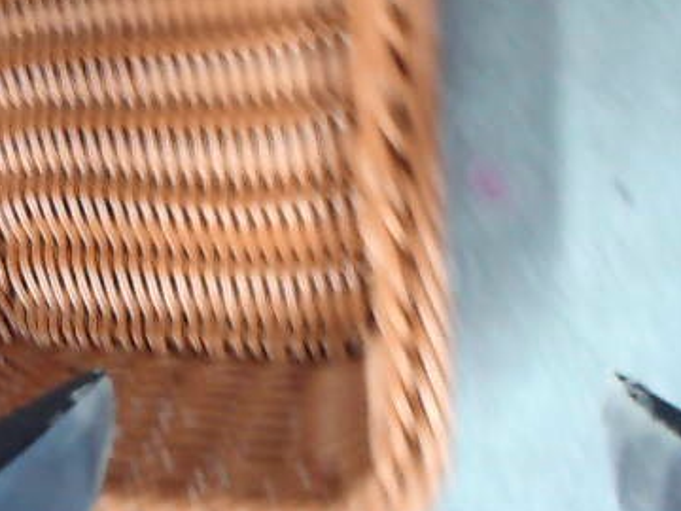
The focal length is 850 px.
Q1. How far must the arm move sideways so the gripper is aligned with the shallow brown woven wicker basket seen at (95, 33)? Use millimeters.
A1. 85 millimeters to the left.

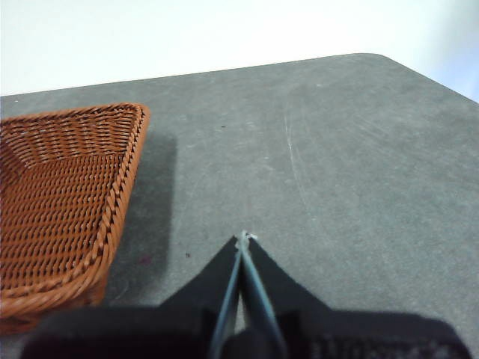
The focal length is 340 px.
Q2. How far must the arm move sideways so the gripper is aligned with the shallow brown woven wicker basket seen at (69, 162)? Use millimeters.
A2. 211 millimeters to the left.

